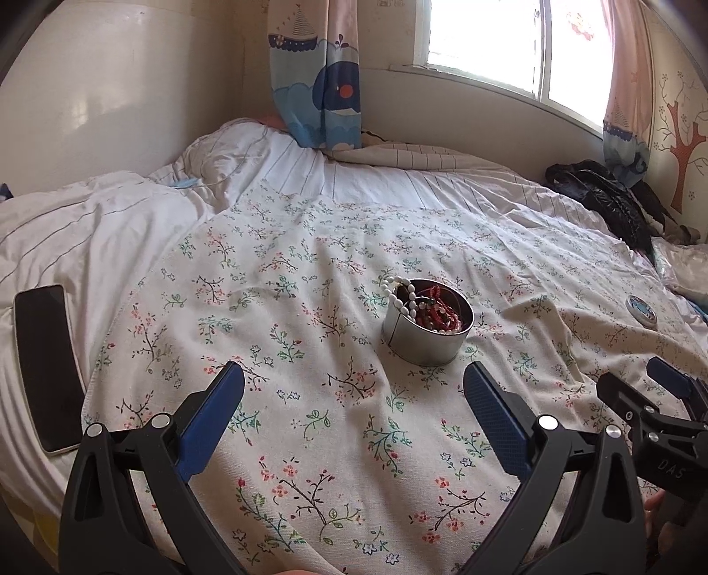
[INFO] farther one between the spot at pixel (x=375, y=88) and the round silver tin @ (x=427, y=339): The spot at pixel (x=375, y=88).
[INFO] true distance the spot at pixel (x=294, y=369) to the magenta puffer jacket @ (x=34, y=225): Not found.
